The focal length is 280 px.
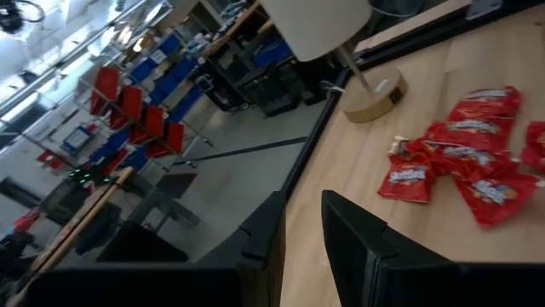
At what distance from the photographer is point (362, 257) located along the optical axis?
6.6 cm

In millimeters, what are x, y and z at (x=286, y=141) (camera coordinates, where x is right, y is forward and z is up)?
(119, 2685, 144)

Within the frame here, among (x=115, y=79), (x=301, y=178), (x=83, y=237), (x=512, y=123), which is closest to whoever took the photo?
(x=512, y=123)

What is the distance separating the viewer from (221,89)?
4165 millimetres

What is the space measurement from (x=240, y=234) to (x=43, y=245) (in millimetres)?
3702

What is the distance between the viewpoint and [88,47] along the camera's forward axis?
4.871m

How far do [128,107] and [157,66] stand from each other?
1.399 metres

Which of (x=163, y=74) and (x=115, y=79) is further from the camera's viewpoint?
(x=163, y=74)

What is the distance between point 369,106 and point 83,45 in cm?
588.7

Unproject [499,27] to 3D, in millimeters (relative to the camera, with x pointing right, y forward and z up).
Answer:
(407, 493, 231)

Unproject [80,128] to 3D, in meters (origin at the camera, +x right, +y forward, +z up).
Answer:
(-3.290, 4.636, 0.468)

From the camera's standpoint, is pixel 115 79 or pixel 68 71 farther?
pixel 68 71

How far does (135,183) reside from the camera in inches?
99.87

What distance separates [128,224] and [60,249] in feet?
1.666

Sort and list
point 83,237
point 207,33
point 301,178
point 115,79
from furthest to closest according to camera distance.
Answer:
point 207,33, point 115,79, point 83,237, point 301,178

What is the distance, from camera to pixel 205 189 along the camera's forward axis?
3198 mm

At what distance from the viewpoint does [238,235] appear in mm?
69

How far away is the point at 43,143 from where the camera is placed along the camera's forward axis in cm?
439.1

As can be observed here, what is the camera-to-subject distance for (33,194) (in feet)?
14.036

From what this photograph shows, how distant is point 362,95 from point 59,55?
5874 mm

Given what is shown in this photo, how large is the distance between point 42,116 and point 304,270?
5702 mm

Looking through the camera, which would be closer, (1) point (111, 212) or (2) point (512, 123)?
(2) point (512, 123)

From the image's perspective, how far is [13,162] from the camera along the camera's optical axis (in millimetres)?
4194
